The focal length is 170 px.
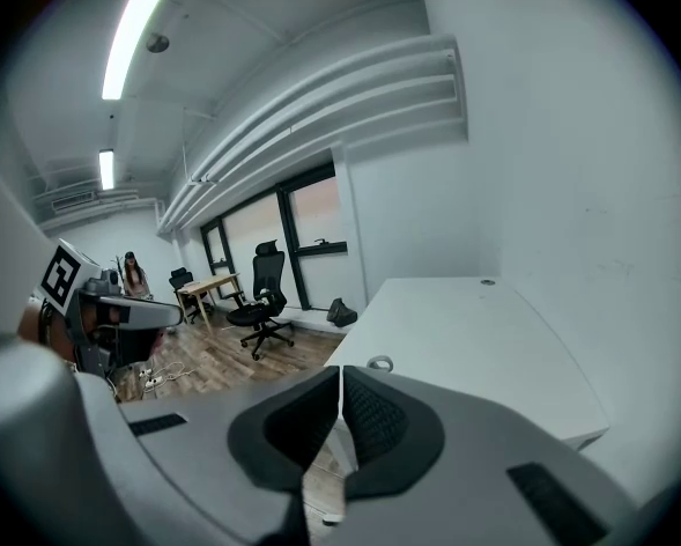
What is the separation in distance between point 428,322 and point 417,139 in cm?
129.2

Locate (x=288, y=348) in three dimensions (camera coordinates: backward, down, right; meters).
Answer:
(-1.734, 0.808, -0.558)

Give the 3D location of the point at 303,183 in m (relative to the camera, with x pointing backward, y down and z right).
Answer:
(-1.843, -1.016, -0.417)

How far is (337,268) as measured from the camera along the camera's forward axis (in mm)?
2002

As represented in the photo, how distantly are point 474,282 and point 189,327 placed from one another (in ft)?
13.001

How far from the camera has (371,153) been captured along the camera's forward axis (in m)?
1.235

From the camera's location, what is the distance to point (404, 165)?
3.797ft

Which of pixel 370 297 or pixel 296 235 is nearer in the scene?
pixel 370 297

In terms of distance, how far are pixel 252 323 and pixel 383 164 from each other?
180.8cm

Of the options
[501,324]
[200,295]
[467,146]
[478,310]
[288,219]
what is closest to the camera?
[501,324]

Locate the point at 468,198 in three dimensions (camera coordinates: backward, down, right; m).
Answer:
(-1.013, -0.529, 0.893)

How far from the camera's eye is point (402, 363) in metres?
0.362

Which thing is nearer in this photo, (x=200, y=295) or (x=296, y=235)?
(x=296, y=235)

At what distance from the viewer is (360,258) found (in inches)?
60.01

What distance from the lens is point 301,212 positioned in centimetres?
204.5

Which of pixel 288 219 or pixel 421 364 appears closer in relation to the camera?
pixel 421 364

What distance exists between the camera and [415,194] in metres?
1.185

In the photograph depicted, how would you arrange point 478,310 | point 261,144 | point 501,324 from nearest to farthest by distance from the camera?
point 501,324, point 478,310, point 261,144

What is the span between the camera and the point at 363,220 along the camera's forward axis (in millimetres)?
1437

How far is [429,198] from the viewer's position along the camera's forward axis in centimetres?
114.6

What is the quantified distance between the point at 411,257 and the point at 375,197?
22.07 inches

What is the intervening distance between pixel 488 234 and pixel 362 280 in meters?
1.037

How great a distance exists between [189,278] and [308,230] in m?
3.072
